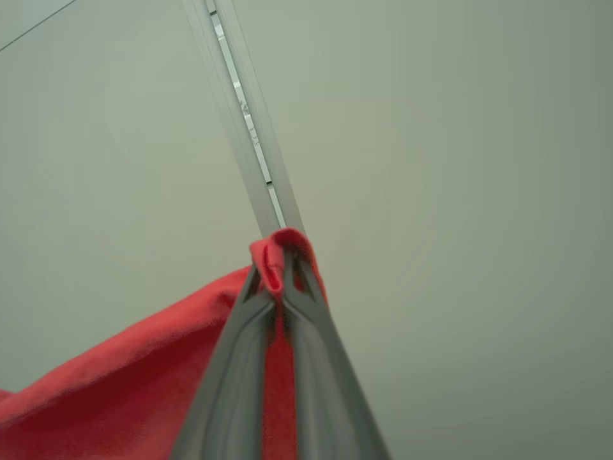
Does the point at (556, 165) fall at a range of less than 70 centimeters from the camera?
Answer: yes
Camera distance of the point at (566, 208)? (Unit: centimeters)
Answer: The depth is 39.4 centimeters.
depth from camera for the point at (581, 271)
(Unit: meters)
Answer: It's roughly 0.403 meters from the lens.
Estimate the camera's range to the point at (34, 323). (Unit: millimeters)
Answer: Somewhere near 565 millimeters.
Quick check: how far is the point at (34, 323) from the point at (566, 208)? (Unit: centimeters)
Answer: It comes to 89.7 centimeters.
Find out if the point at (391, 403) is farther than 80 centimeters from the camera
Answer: no
